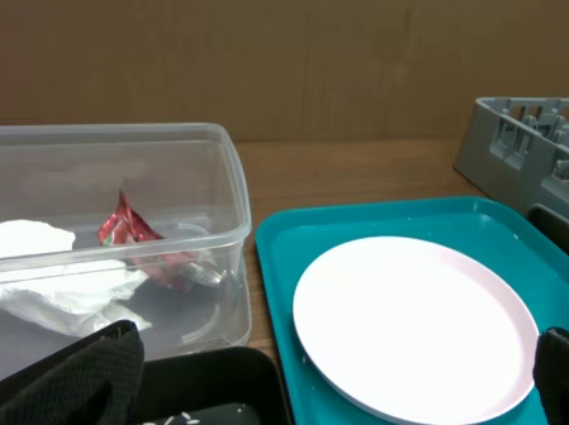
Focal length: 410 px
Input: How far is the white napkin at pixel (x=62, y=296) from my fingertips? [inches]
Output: 10.0 in
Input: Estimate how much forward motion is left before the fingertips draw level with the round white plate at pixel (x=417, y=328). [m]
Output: 0.173 m
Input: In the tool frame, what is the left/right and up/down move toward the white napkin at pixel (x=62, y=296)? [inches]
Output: Left 7.2 in, then down 4.1 in
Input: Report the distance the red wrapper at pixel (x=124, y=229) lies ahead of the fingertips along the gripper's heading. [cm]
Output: 23.1 cm
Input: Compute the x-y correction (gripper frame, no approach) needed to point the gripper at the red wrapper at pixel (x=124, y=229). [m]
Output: Left 0.184 m, then down 0.105 m
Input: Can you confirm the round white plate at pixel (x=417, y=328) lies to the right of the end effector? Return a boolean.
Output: True
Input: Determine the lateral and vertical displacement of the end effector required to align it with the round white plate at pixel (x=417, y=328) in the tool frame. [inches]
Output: Right 2.4 in, then down 6.3 in
